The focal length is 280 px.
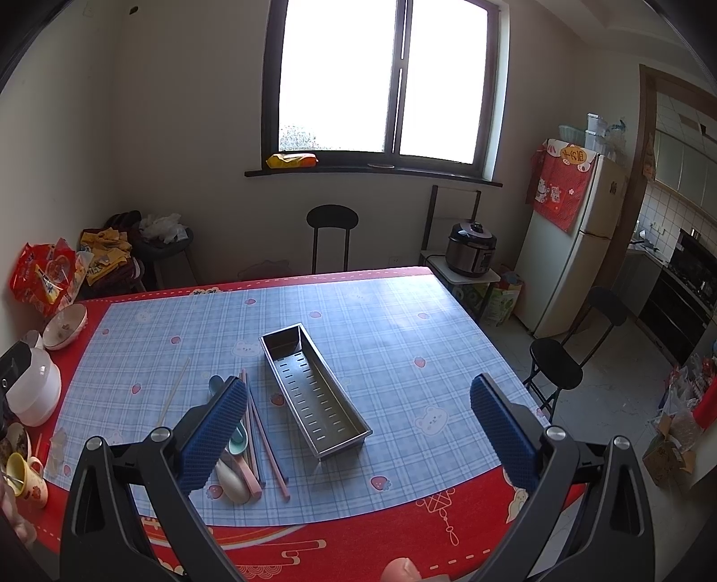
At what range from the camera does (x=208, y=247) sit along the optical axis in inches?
52.48

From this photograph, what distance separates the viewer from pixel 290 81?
1.064 m

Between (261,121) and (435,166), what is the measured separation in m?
1.072

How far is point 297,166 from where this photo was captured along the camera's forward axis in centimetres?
123.6

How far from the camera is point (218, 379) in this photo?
0.458m

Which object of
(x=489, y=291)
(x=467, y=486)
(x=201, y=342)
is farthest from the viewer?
(x=489, y=291)

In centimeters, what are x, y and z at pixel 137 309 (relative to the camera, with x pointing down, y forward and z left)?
(3.4, 61.5, 63.5)

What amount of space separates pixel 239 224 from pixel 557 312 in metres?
2.097

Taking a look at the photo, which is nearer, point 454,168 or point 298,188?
point 298,188

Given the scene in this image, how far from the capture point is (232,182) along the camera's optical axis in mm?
1197

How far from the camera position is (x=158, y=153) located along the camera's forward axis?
971 mm

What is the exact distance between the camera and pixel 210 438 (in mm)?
78

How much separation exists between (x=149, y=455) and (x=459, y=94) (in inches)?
77.07

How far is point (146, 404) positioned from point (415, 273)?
0.812 metres

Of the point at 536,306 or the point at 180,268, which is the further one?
the point at 536,306

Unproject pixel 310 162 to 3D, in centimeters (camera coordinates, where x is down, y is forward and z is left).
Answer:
(-67.1, 124.0, 22.9)

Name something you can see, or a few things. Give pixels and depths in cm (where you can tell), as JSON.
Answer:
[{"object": "perforated steel utensil tray", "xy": [314, 385], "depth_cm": 49.9}, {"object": "yellow mug", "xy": [25, 479]}, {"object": "blue checked tablecloth", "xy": [381, 340], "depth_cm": 61.1}]

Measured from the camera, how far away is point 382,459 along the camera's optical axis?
0.385 meters
